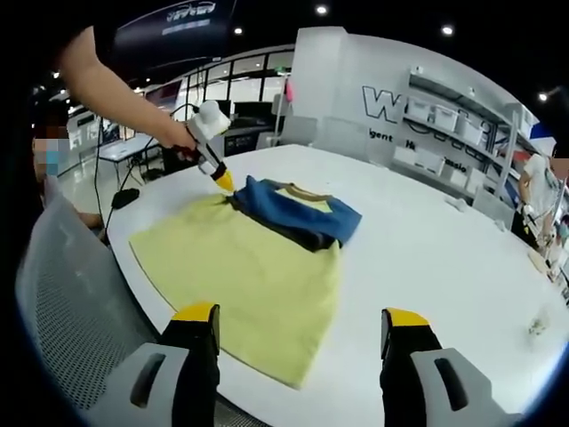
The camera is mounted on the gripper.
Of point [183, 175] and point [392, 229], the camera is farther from point [183, 175].
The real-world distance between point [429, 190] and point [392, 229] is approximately 66.1 cm.
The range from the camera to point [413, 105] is 148.4 cm.
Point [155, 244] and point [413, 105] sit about 240.8 cm from each other.
